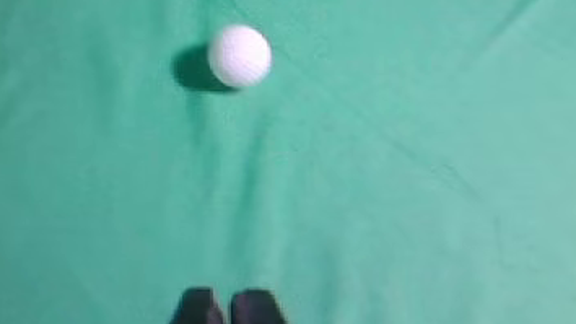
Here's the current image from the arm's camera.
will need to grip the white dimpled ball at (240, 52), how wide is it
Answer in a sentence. Width-wise, the white dimpled ball at (240, 52) comes in at 0.041 metres.
